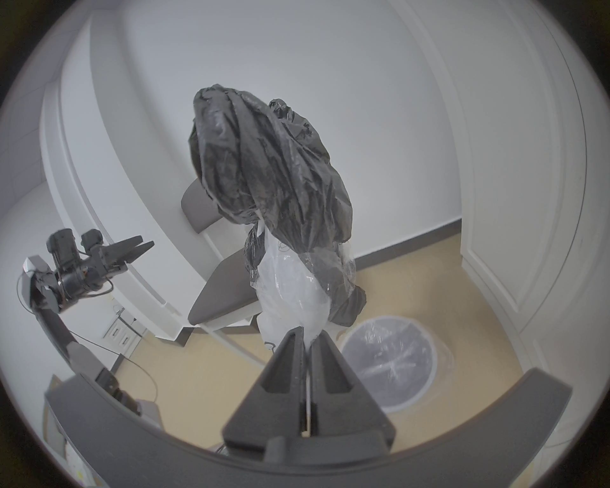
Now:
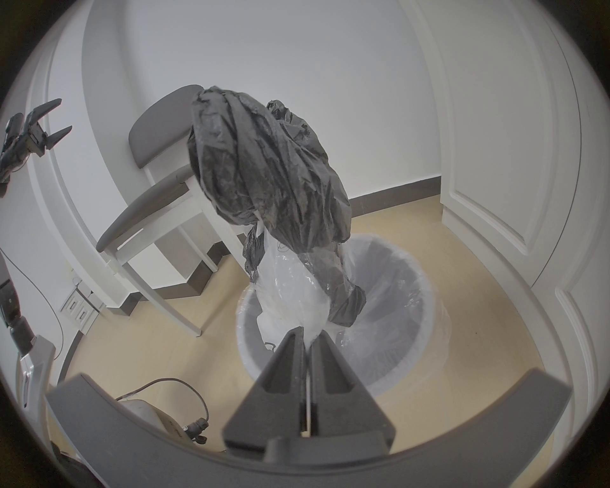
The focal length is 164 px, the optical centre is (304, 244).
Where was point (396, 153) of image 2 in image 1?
[422, 206]
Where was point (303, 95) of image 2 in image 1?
[341, 166]
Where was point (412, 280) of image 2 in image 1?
[428, 348]
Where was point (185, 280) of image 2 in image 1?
[248, 323]
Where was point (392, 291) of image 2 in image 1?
[418, 348]
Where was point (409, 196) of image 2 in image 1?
[433, 238]
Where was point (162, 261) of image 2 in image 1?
hidden
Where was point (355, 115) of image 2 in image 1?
[387, 179]
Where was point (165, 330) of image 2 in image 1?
[231, 363]
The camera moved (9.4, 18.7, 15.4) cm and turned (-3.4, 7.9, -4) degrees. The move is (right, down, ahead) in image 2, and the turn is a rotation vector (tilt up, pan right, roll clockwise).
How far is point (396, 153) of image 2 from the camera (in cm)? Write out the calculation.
Same point in image 1: (422, 206)
Lens distortion: too large to triangulate
Depth ~ 56.7 cm
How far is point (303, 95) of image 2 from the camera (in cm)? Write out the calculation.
Same point in image 1: (341, 166)
Lens distortion: too large to triangulate
Depth ~ 46.0 cm
